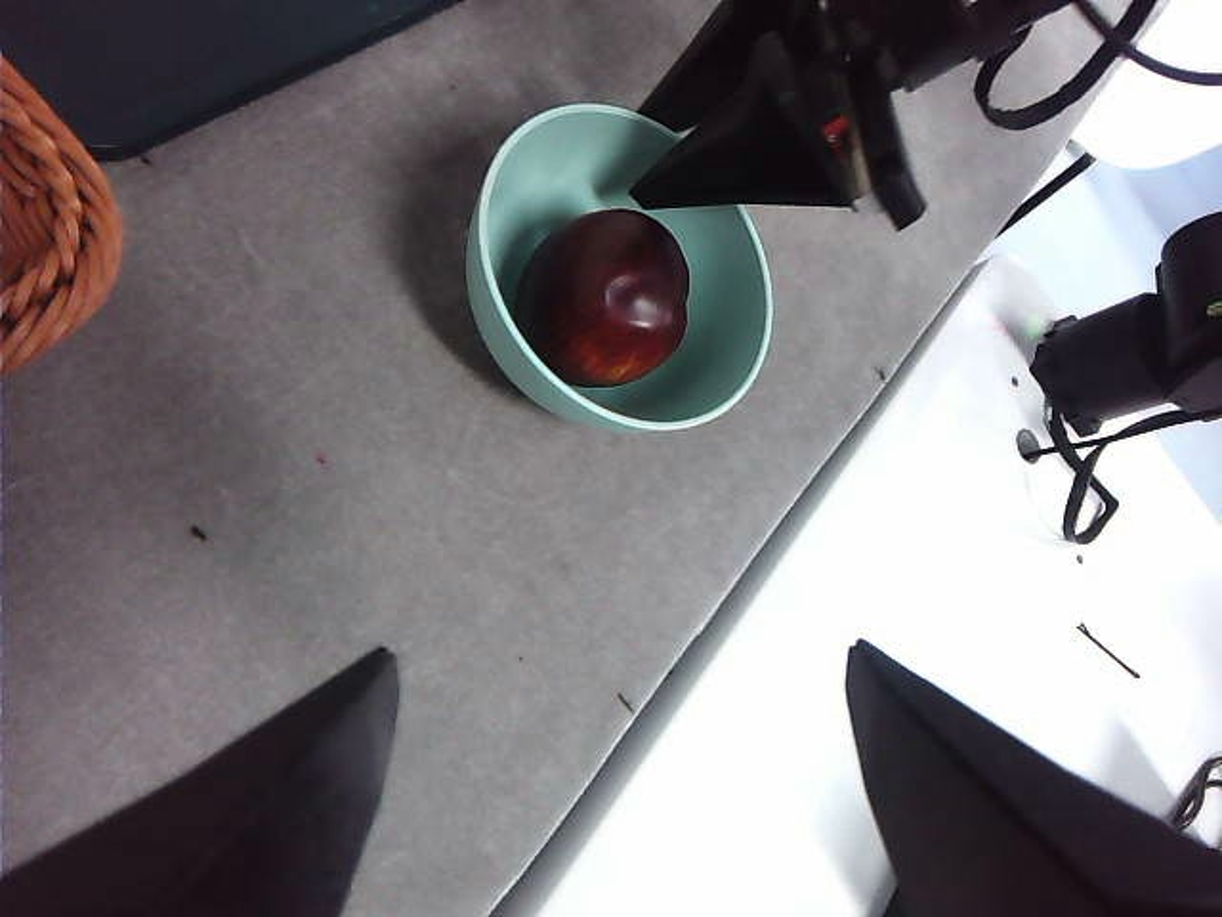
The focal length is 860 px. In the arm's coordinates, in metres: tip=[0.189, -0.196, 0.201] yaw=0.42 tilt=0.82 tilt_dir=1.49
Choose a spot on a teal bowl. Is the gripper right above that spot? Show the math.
Teal bowl: at (569, 163)
Going straight down, the gripper lands at: (364, 723)
Error right in the image ≈ 0.047 m
Error up in the image ≈ 0.201 m
Image right, in the arm's axes = (cos(yaw), sin(yaw)) = (cos(0.42), sin(0.42)) = (0.913, 0.408)
Image up, in the arm's axes = (-sin(yaw), cos(yaw)) = (-0.408, 0.913)
Move = error right · image right + error up · image up = 0.047 · (0.913, 0.408) + 0.201 · (-0.408, 0.913) = (-0.039, 0.203) m
Target = tip + move = (0.189, -0.196) + (-0.039, 0.203) = (0.150, 0.007) m
Length of the move = √((-0.039)² + 0.203²) = 0.207 m
Lined up (within 0.02 m)? 0.207 ≥ 0.02, so no
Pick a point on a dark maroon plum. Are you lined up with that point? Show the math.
Dark maroon plum: at (600, 314)
Going straight down, the gripper lands at: (364, 723)
Error right in the image ≈ 0.054 m
Error up in the image ≈ 0.133 m
Image right, in the arm's axes = (cos(yaw), sin(yaw)) = (cos(0.42), sin(0.42)) = (0.913, 0.408)
Image up, in the arm's axes = (-sin(yaw), cos(yaw)) = (-0.408, 0.913)
Move = error right · image right + error up · image up = 0.054 · (0.913, 0.408) + 0.133 · (-0.408, 0.913) = (-0.005, 0.143) m
Target = tip + move = (0.189, -0.196) + (-0.005, 0.143) = (0.184, -0.053) m
Length of the move = √((-0.005)² + 0.143²) = 0.143 m
Lined up (within 0.02 m)? 0.143 ≥ 0.02, so no
